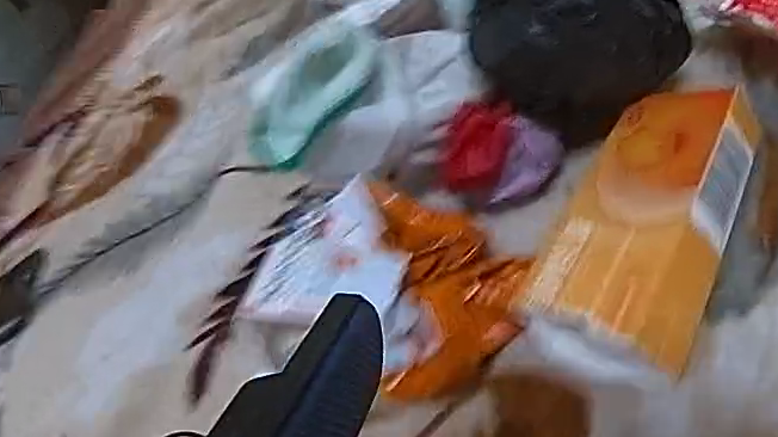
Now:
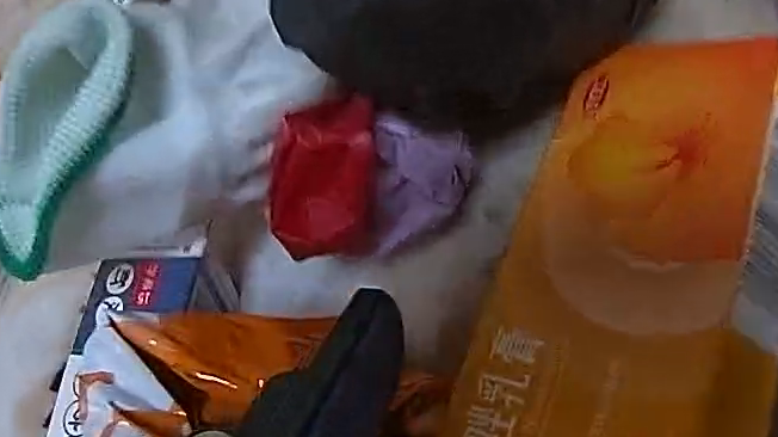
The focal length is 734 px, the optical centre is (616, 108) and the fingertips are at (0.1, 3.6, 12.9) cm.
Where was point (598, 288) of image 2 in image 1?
[624, 201]
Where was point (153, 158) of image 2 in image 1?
[373, 122]
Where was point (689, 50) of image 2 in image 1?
[687, 95]
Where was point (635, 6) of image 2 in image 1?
[659, 68]
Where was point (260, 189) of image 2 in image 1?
[431, 153]
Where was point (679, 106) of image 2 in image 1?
[678, 121]
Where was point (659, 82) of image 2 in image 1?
[669, 110]
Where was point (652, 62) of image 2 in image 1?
[667, 101]
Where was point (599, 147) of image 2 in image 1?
[633, 140]
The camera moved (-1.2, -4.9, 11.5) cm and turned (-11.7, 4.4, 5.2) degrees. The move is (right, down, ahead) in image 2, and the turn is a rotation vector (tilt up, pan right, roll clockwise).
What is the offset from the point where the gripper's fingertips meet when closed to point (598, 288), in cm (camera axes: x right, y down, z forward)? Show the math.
In image 1: (624, 201)
Lens distortion: small
With the camera's turn undone = (624, 201) rotated by (11.7, -4.4, -5.2) degrees = (569, 52)
Shift in y = 52 − 288 = -236 px
Pixels from centre = 52 − 108 = -56 px
Depth = (focal length × move down − pixels from centre × move ahead) ÷ shift = (734 × (-4.9) − (-56) × 11.5) ÷ (-236) = (-3596.6 − (-644)) ÷ (-236) = -2952.6 ÷ (-236) = 12.5 cm
Right of the camera = (x − centre x) × depth ÷ focal length = (598 − 616) × 12.5 ÷ 734 = -0.3 cm
Down from the camera = (y − centre y) × depth ÷ focal length = (288 − 108) × 12.5 ÷ 734 = 3.1 cm
Offset = (right, down, depth) − fingertips = (-0.3, 3.1, 12.5) − (0.1, 3.6, 12.9) = (-0.4, -0.5, -0.4) cm
Between the fingers? yes
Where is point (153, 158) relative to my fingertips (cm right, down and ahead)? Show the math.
In image 1: (373, 122)
Lens distortion: noticeable, but triangulation still works here
With the camera's turn undone = (373, 122) rotated by (11.7, -4.4, -5.2) degrees = (300, -5)
Shift in y = -5 − 158 = -163 px
Pixels from centre = -5 − 108 = -113 px
Depth = (focal length × move down − pixels from centre × move ahead) ÷ shift = (734 × (-4.9) − (-113) × 11.5) ÷ (-163) = (-3596.6 − (-1299.5)) ÷ (-163) = -2297.1 ÷ (-163) = 14.1 cm
Right of the camera ≈ -10.4 cm
Down from the camera ≈ 1.1 cm
Offset = (right, down, depth) − fingertips = (-10.4, 1.1, 14.1) − (0.1, 3.6, 12.9) = (-10.5, -2.5, 1.2) cm
Between the fingers? no
